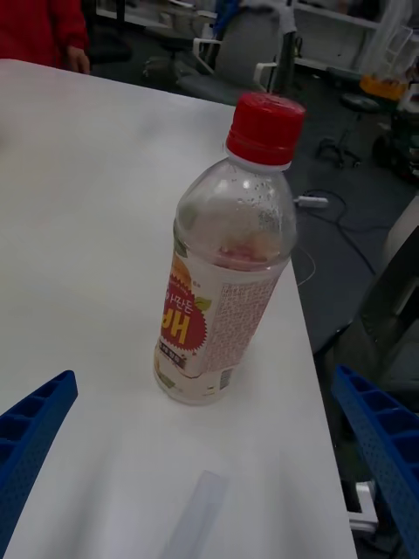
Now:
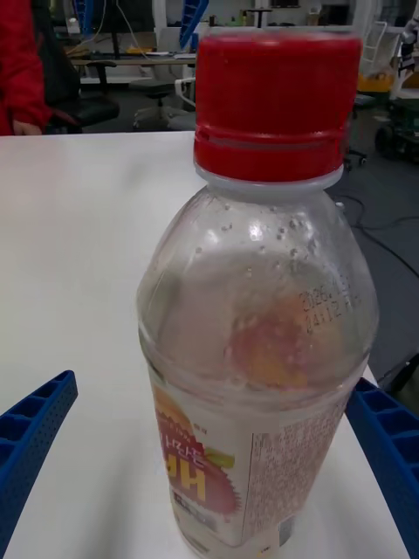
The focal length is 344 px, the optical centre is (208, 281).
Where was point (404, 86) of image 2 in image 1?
[412, 100]
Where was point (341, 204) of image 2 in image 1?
[325, 200]
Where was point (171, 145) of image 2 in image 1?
[183, 109]
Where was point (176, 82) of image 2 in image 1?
[195, 41]
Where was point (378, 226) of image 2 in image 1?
[354, 228]
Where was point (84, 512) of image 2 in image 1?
[92, 359]
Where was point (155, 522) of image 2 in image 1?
[139, 373]
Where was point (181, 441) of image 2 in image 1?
[181, 296]
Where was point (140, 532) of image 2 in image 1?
[129, 376]
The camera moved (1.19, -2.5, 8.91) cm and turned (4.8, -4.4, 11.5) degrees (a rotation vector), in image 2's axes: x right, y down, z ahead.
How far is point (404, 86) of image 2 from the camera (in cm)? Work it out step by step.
In image 1: (412, 100)
Lens distortion: small
With the camera's turn undone = (412, 100) rotated by (-4.8, 4.4, -11.5) degrees = (401, 89)
Shift in x = 401 − 404 = -3 px, too small to triangulate
Estimated depth ≈ 314.0 cm
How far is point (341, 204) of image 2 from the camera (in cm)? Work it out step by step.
In image 1: (325, 200)
Lens distortion: small
With the camera's turn undone = (325, 200) rotated by (-4.8, 4.4, -11.5) degrees = (337, 204)
Shift in x = 337 − 341 = -4 px, too small to triangulate
Estimated depth ≈ 233.8 cm
